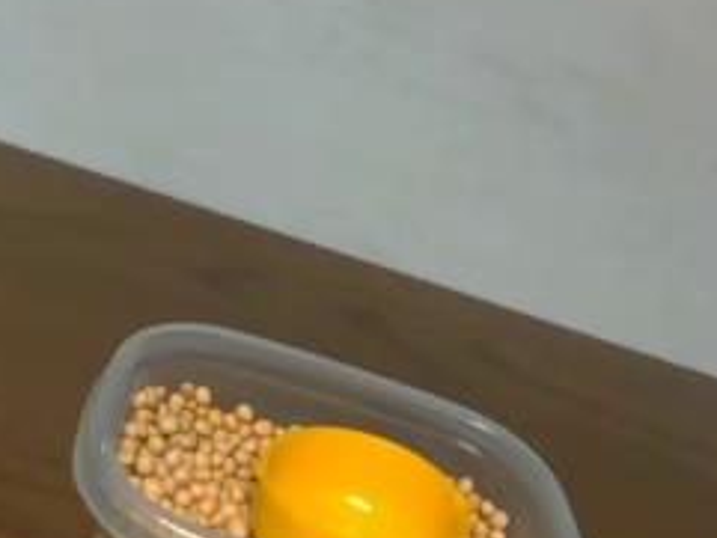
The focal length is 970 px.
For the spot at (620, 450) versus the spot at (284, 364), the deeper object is the spot at (620, 450).
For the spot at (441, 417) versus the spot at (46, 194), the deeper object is the spot at (46, 194).
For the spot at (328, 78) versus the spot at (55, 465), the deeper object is the spot at (328, 78).
